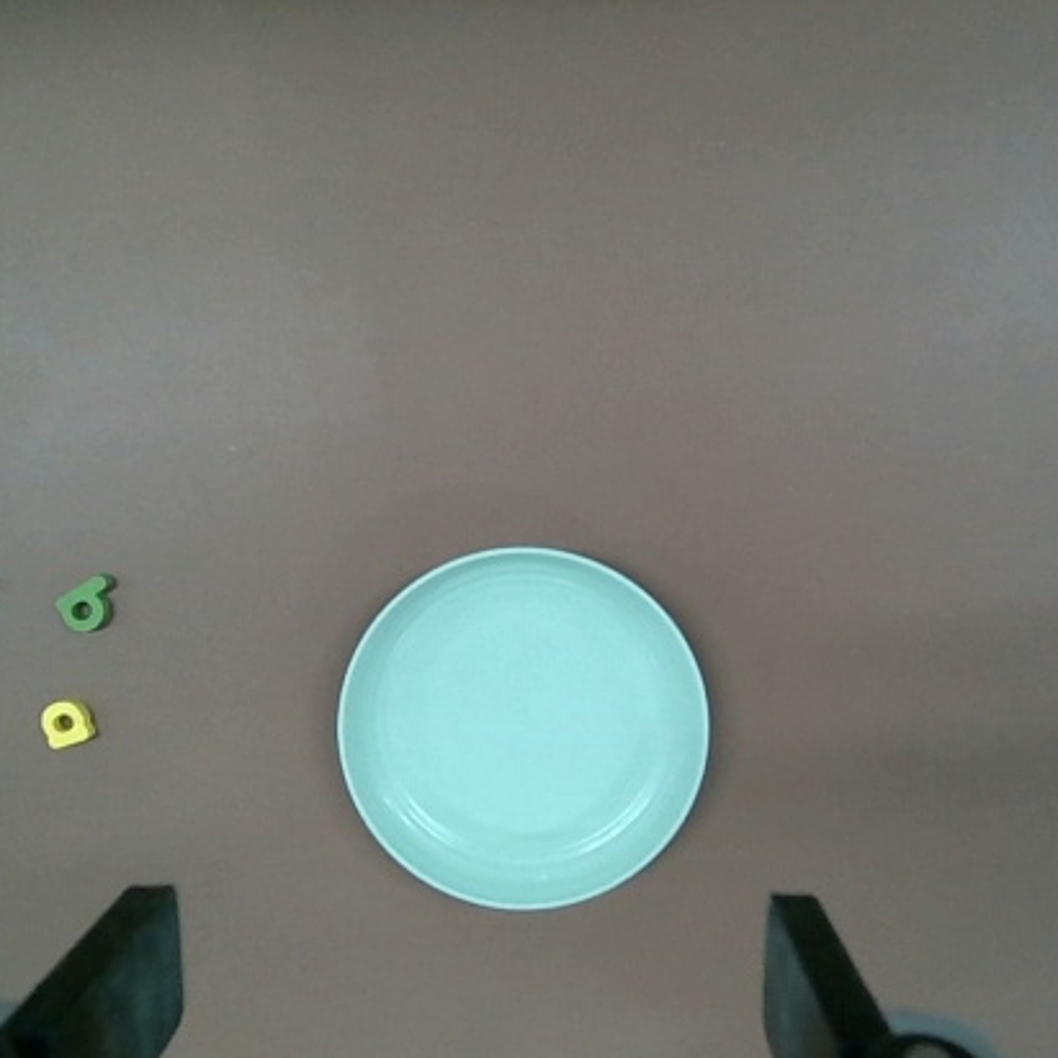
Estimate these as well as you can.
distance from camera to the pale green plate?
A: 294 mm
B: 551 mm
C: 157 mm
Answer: B
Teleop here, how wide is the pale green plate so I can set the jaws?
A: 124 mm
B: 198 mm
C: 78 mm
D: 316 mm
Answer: B
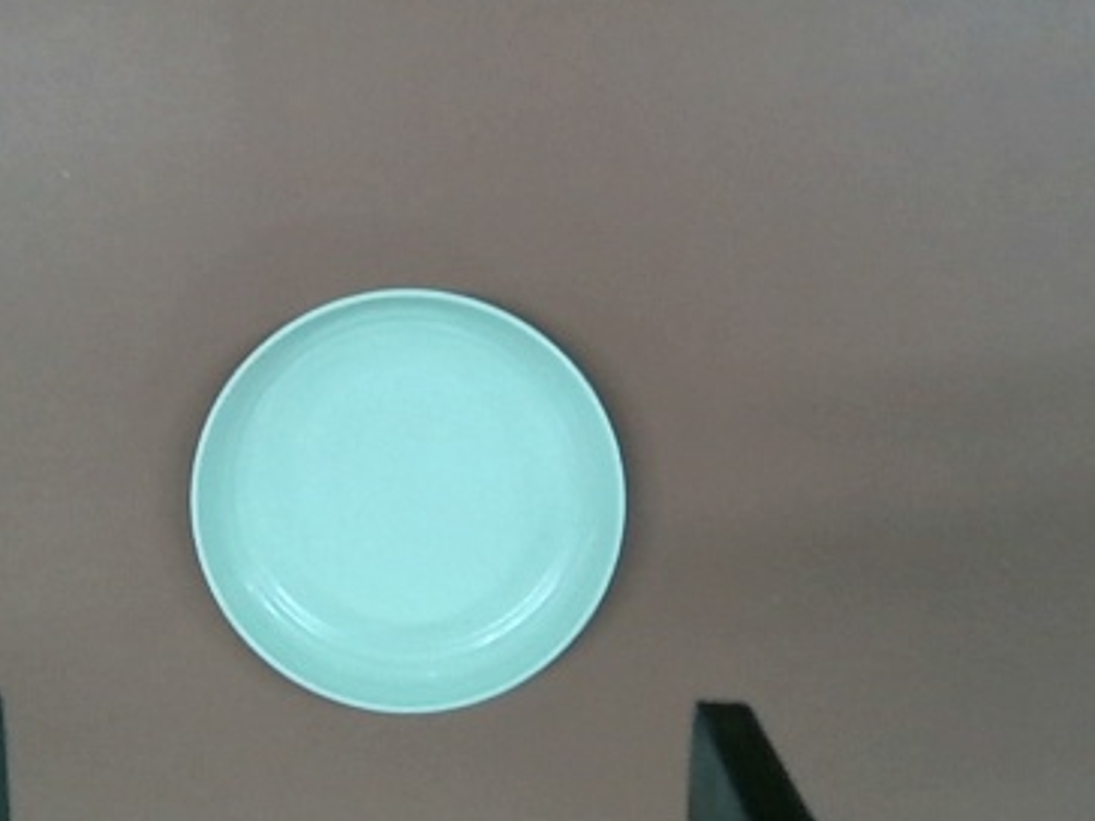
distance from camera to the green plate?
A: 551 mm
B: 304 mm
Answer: A
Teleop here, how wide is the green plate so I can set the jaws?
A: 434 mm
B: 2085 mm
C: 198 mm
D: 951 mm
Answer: C
